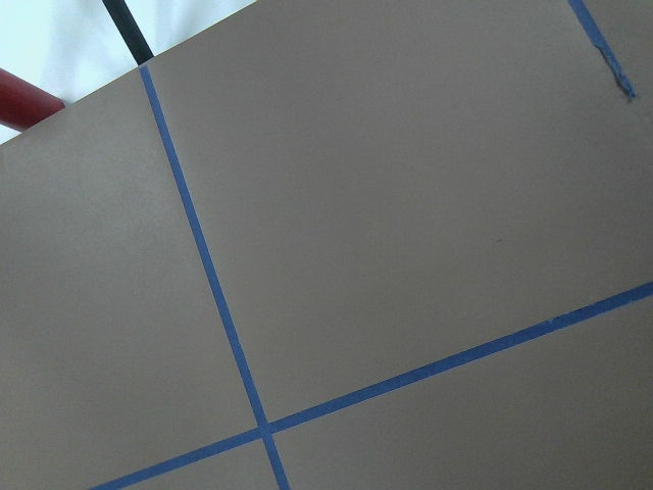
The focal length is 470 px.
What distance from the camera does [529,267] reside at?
396mm

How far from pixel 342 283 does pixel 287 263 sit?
56 millimetres

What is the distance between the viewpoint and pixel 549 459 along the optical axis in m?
0.378

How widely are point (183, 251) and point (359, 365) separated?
208mm

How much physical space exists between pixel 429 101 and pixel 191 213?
0.254 metres

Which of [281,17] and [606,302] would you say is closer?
[606,302]

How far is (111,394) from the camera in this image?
0.481m

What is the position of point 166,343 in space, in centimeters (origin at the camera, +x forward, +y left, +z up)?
(47.1, 15.9, -9.5)

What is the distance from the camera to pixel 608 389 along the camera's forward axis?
372 mm

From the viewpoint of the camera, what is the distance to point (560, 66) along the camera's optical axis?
406 mm

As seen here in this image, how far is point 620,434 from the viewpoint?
1.205ft

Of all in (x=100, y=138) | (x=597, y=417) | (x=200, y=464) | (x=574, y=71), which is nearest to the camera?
(x=597, y=417)

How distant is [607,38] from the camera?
0.398m

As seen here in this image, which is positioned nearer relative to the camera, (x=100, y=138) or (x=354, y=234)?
(x=354, y=234)

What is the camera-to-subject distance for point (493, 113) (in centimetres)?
41.6

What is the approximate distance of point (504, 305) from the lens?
0.398 meters

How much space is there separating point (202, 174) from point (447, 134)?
242 mm

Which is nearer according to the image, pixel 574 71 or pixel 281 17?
pixel 574 71

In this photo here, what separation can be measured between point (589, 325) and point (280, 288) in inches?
10.42

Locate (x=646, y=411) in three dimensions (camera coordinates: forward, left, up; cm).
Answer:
(36.5, -24.7, -12.7)

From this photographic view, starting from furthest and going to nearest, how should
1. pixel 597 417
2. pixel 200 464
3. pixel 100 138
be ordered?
pixel 100 138 → pixel 200 464 → pixel 597 417

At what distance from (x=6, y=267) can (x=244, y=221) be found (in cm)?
28.9

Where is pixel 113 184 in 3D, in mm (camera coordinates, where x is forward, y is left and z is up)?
(505, 227, 68)
